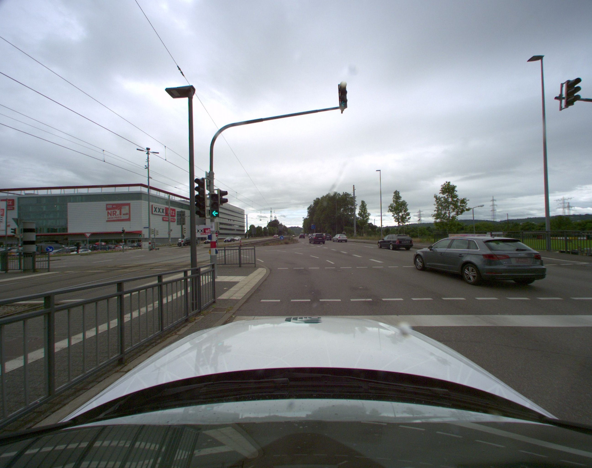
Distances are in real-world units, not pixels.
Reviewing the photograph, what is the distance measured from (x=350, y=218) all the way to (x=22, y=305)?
2391 inches

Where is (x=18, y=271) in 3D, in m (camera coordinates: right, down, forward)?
(-14.34, 1.97, 11.29)

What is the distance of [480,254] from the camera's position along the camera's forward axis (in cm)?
634

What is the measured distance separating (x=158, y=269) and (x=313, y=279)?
25.8ft

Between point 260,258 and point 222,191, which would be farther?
point 260,258

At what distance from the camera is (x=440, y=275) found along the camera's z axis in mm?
8014

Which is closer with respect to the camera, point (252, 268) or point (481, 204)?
point (252, 268)

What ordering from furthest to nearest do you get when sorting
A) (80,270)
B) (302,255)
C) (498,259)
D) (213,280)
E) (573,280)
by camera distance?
1. (302,255)
2. (80,270)
3. (573,280)
4. (498,259)
5. (213,280)

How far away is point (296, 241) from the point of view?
37.0 m

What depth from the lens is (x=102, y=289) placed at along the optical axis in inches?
265

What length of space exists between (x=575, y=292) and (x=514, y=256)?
165 centimetres

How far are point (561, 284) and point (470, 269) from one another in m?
2.48

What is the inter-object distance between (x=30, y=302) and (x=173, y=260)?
9.30 meters

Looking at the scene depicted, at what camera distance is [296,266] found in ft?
35.6

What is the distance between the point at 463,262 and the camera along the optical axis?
685 cm

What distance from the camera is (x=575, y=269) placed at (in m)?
8.87

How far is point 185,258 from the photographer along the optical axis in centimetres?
1583

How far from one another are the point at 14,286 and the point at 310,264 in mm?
10959

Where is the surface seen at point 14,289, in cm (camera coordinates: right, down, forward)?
(-915, 181, 711)

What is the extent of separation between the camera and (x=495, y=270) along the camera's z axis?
5.80m

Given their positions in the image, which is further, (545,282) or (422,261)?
(422,261)

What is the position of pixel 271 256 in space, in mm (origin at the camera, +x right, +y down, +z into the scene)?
(-2060, 1694, 16134)

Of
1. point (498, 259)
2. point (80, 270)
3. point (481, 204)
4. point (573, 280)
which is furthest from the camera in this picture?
point (481, 204)
